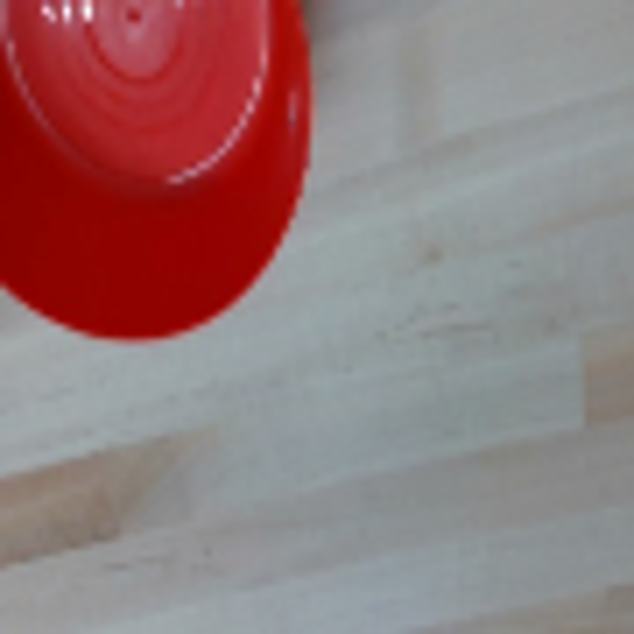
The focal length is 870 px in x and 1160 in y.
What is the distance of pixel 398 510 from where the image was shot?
1.231ft

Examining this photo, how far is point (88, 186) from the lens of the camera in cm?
30.5

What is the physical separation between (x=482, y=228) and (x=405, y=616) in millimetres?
147

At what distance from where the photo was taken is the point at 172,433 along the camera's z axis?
35.9 centimetres

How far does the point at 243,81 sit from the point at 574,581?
0.22m

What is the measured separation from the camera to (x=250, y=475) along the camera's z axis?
368mm

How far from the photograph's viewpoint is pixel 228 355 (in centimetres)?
34.5

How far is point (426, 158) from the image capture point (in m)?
0.31

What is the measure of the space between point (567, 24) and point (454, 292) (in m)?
0.09

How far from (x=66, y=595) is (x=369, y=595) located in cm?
13.3

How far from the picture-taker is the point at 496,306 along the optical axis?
0.34 meters

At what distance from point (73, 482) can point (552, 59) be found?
8.99 inches

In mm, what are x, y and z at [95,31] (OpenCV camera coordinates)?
(-73, -71, 291)

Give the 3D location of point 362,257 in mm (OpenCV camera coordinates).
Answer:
(17, -17, 329)

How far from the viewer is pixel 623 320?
0.34 m

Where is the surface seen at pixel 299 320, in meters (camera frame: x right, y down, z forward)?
(-0.007, 0.001, 0.340)

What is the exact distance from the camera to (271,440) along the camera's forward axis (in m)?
0.36

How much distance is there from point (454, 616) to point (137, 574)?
142mm
